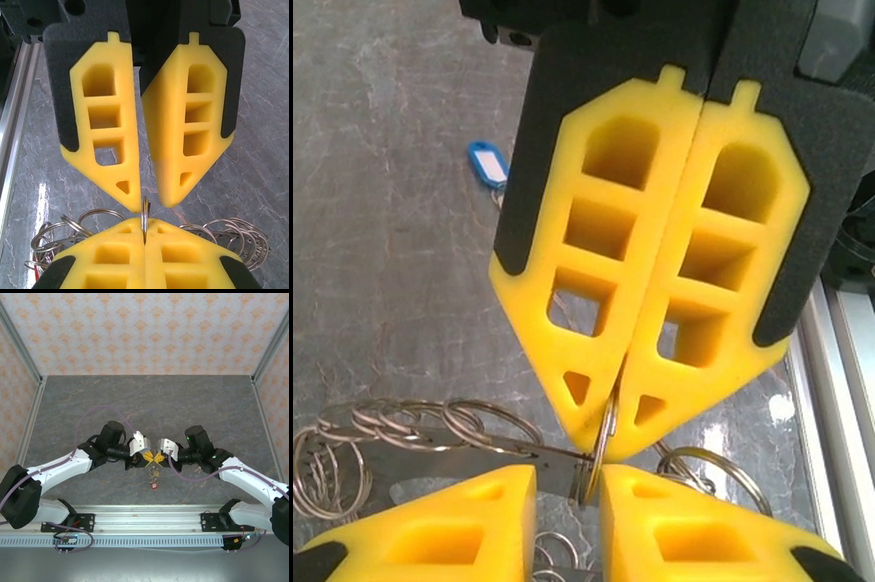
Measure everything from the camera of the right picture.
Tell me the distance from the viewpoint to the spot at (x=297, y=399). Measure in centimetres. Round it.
24
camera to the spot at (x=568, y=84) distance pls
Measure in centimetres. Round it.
8
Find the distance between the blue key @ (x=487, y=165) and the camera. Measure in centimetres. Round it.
35
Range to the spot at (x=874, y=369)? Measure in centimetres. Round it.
30
